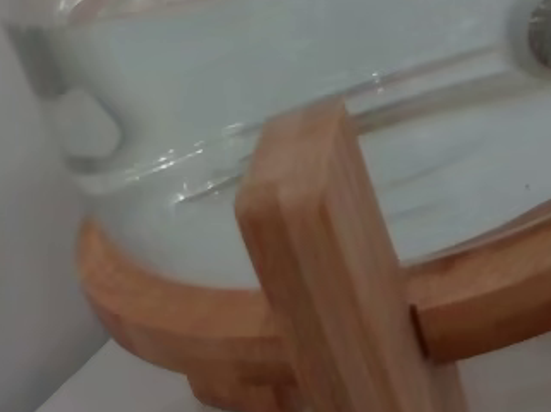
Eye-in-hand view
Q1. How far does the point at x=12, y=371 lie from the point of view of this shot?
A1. 39.1 centimeters

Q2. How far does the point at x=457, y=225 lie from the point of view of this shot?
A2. 19.5 centimeters

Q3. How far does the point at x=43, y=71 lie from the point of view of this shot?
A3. 20.8 centimeters

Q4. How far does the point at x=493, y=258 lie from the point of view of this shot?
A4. 19.1 centimeters

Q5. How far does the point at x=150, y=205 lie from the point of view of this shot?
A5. 21.0 centimeters

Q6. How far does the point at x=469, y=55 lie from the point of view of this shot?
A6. 18.6 centimeters

